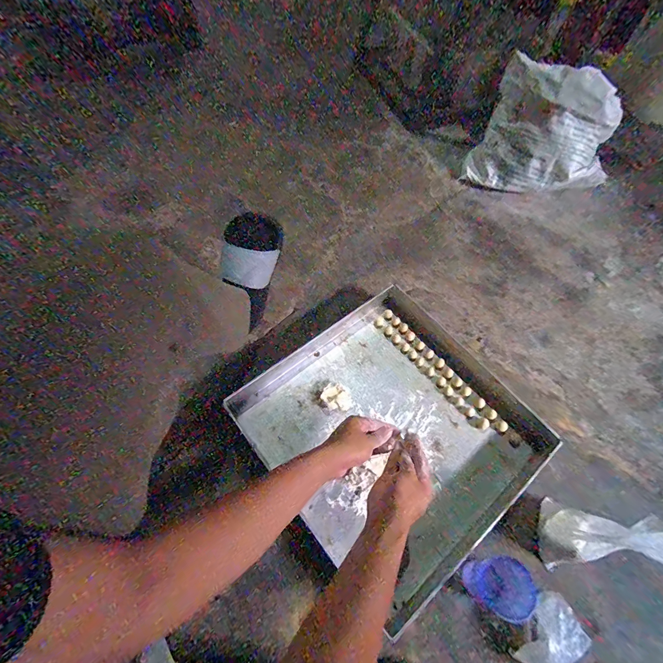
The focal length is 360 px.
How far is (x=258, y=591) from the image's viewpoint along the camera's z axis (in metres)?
0.389

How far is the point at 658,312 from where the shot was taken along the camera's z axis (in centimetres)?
91.2

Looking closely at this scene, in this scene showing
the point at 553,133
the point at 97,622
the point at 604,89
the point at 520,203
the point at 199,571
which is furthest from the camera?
the point at 520,203

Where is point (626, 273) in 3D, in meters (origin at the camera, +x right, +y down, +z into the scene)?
(0.797, -0.156, 0.964)

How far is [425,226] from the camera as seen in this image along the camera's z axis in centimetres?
101.8

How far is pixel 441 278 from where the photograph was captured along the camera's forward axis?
933 mm

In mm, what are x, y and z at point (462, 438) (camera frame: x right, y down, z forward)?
(261, 214, 710)

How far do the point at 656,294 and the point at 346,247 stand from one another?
82.7 cm

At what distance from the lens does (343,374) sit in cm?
76.0

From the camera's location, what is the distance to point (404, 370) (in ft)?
2.550

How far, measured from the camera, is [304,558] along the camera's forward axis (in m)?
0.427

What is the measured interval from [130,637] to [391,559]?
272mm

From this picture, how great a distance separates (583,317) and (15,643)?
109.8 centimetres

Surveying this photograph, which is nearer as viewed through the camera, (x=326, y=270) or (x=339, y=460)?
(x=339, y=460)

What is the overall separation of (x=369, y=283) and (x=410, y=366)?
249mm

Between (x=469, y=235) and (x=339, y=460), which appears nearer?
(x=339, y=460)

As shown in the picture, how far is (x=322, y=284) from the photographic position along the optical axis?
0.893 m

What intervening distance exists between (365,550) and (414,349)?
45.2cm

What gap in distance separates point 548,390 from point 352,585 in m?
0.611

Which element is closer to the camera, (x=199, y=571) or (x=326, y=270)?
(x=199, y=571)

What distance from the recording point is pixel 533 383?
79.2 centimetres

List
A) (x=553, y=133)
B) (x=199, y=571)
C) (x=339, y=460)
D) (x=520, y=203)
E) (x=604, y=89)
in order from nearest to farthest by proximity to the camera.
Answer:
(x=199, y=571) → (x=339, y=460) → (x=604, y=89) → (x=553, y=133) → (x=520, y=203)

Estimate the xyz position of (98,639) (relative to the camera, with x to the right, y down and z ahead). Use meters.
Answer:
(-0.193, 0.255, 0.296)
